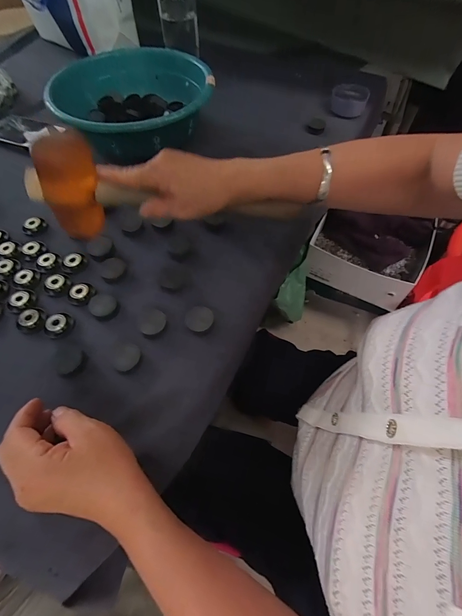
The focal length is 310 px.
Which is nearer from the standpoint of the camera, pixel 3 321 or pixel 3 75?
pixel 3 321

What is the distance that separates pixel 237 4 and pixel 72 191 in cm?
71.3

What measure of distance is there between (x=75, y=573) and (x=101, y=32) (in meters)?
0.985

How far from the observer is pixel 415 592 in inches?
6.08

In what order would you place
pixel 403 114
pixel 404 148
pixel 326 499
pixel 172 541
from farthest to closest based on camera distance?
pixel 403 114 > pixel 404 148 > pixel 326 499 > pixel 172 541

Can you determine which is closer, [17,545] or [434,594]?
[434,594]

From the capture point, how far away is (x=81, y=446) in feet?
0.761

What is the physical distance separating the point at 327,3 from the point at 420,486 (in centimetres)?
81.2

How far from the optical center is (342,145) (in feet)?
1.026

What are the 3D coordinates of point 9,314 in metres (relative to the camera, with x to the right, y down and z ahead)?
(-0.265, 0.008, 0.369)

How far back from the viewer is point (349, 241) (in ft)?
2.588

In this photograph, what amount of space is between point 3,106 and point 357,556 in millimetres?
898

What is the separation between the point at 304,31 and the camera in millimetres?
702

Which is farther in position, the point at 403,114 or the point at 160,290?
the point at 403,114

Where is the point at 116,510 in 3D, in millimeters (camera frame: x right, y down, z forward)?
(-84, 149, 227)

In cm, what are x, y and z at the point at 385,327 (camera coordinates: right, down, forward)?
(13.3, 1.7, 26.5)

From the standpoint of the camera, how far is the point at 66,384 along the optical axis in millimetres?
322

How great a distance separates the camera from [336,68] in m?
0.772

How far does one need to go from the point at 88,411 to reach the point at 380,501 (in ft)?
0.860

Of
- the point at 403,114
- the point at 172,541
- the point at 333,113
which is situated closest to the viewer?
the point at 172,541

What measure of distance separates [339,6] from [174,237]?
0.588 meters

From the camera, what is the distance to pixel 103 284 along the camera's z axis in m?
0.387

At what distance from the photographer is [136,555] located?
8.84 inches
